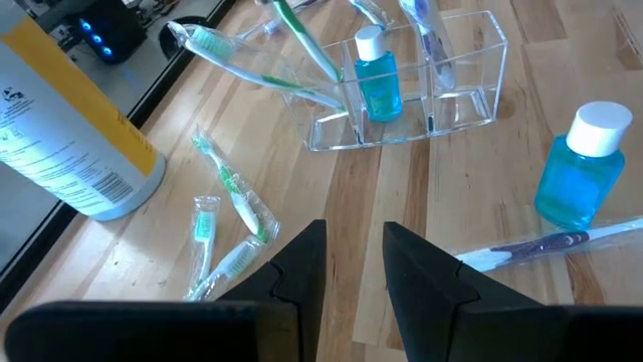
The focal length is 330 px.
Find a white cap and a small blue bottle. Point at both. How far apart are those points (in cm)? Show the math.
White cap: pixel (604, 117), depth ≈ 16.9 cm
Small blue bottle: pixel (586, 161), depth ≈ 18.3 cm
Offset across the image ≈ 2.2 cm
Depth offset = 18.3 − 16.9 = 1.4 cm
Straight-line distance = √(offset across the image² + depth offset²) = √(2.2² + 1.4²) = 2.6 cm
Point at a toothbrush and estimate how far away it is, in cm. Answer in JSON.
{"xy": [208, 43], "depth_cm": 22.5}
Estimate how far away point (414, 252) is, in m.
0.080
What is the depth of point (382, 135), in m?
0.340
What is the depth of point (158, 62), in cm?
62.1
